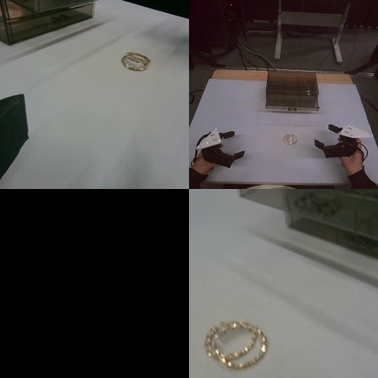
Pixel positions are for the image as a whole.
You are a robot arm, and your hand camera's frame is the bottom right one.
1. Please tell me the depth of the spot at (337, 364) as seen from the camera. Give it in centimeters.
21.2
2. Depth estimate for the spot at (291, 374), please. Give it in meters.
0.209
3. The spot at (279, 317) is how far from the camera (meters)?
0.259
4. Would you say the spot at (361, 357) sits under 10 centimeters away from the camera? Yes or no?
no
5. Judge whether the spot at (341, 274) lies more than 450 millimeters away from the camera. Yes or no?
no
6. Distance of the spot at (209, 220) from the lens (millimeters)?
448
